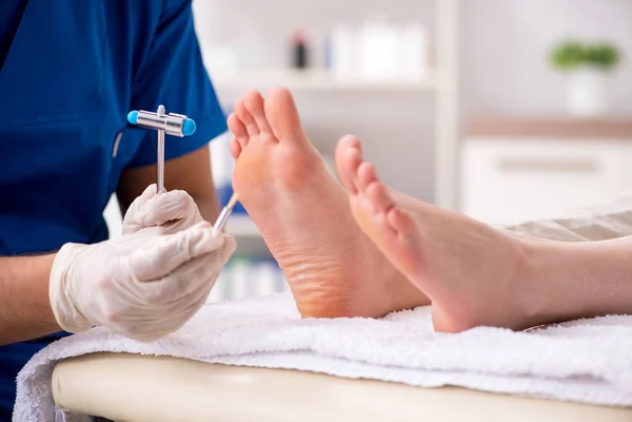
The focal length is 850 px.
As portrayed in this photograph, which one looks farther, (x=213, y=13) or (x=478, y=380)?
(x=213, y=13)

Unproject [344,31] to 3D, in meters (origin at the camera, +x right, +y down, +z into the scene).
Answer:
(0.10, -0.64, 3.04)

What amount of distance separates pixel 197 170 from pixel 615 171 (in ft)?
5.85

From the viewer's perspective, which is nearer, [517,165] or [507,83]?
[517,165]

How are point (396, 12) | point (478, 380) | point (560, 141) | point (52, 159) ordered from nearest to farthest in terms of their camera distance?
1. point (478, 380)
2. point (52, 159)
3. point (560, 141)
4. point (396, 12)

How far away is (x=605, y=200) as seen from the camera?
8.72 ft

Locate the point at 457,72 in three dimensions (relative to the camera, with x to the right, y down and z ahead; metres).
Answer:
(0.50, -0.49, 3.02)

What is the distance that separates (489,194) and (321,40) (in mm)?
936

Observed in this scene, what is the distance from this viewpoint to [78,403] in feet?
2.45

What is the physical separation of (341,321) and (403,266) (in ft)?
0.32

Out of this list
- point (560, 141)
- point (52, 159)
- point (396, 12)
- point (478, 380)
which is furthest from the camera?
point (396, 12)

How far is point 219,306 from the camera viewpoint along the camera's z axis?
0.88 m

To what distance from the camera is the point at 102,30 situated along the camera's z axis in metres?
1.13

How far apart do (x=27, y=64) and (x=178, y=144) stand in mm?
291

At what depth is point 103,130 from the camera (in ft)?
3.62

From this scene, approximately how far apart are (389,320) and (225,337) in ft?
0.59

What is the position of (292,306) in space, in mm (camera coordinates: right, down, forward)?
(-25, 100, 893)

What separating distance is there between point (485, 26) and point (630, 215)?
2.24 meters

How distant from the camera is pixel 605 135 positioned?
2682 mm

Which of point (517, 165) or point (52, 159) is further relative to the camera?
point (517, 165)

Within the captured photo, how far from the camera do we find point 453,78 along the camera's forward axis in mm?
2828

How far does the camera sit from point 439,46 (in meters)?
2.84

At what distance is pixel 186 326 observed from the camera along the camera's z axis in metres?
0.77
